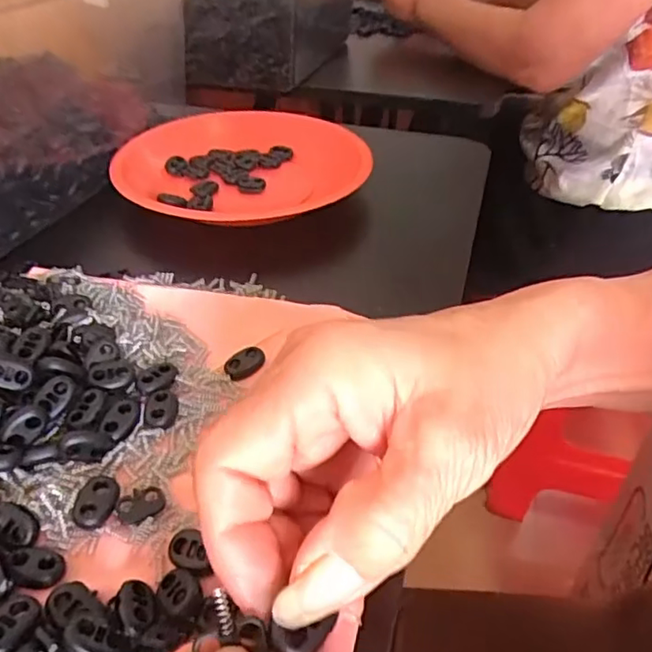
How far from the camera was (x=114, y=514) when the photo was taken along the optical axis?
0.775ft

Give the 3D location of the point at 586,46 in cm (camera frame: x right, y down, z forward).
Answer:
(27.8, -29.9, 63.8)

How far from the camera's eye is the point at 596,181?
0.749 meters

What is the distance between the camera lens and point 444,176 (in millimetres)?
534

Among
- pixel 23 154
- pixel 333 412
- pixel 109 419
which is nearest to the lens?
pixel 333 412

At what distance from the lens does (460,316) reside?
18.7 centimetres

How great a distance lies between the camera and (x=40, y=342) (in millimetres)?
295

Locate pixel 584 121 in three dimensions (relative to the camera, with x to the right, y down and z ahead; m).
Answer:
(0.318, -0.251, 0.733)

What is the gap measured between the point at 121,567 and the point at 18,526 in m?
0.044

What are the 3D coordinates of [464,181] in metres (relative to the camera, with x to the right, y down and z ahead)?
(0.125, -0.130, 0.539)

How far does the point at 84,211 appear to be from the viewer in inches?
17.71

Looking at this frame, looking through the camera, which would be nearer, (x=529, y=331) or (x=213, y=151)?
(x=529, y=331)

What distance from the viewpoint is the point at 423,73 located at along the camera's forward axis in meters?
0.766

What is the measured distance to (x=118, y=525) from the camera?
0.769 feet

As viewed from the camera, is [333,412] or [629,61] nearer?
[333,412]

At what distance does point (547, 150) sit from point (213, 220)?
60.4cm

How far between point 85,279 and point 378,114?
0.443m

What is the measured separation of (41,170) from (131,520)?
0.954 feet

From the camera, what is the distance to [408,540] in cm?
14.6

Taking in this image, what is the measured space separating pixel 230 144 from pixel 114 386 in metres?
0.297

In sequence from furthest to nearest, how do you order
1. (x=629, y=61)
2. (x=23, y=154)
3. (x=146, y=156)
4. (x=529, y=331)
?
(x=629, y=61) → (x=146, y=156) → (x=23, y=154) → (x=529, y=331)

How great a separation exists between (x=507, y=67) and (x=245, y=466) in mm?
638

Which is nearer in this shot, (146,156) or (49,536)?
(49,536)
